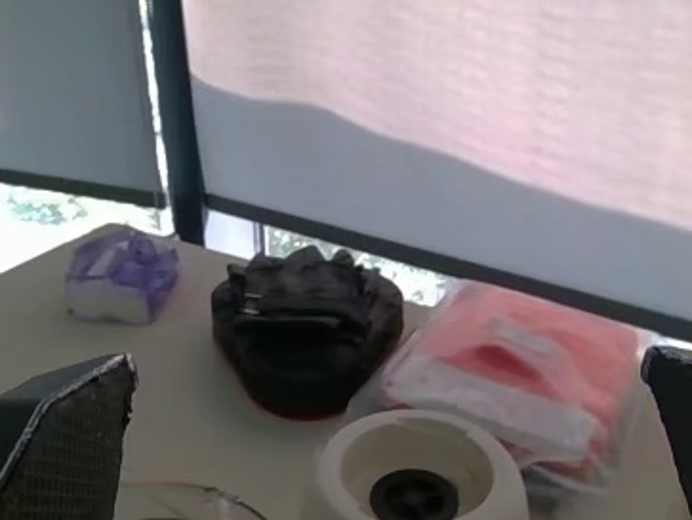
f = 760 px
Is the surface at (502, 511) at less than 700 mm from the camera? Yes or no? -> Yes
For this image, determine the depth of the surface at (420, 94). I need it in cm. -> 99.0 cm
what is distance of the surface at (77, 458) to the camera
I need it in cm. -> 7.8 cm
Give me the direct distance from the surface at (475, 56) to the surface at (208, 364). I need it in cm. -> 49.1 cm
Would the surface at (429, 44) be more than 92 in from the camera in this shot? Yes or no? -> No
